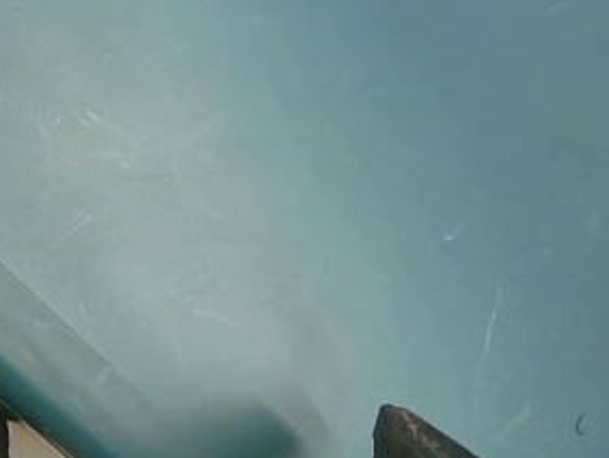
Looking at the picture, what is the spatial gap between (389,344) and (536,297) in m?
0.047

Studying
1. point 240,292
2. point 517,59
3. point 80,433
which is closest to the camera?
point 80,433

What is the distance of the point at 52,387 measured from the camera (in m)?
0.137

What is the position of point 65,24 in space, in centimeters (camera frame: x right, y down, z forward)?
(-4.2, -3.6, 15.1)

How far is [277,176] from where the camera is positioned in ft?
0.566

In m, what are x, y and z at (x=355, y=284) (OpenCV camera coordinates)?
(0.010, 0.012, 0.180)

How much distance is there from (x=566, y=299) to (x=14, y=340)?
138 mm

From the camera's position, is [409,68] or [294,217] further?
[409,68]

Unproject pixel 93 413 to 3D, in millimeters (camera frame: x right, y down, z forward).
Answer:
(-36, 32, 140)

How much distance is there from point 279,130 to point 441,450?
7.8 centimetres

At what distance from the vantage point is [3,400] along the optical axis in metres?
0.135

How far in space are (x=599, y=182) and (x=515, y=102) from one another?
3.4 cm

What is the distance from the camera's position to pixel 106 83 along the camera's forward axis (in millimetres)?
154

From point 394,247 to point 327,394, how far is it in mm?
36

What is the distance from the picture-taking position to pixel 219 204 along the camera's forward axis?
16.4 centimetres

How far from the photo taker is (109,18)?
156 millimetres

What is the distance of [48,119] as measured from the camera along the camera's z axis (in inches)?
5.77

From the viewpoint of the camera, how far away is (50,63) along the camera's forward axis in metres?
0.148

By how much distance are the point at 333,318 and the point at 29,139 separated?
0.071 m

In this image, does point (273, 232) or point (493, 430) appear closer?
point (273, 232)

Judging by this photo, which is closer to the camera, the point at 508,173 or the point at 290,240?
the point at 290,240

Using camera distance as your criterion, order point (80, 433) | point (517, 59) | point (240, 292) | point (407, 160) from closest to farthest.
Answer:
point (80, 433) < point (240, 292) < point (407, 160) < point (517, 59)

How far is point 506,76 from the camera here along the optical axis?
8.39 inches
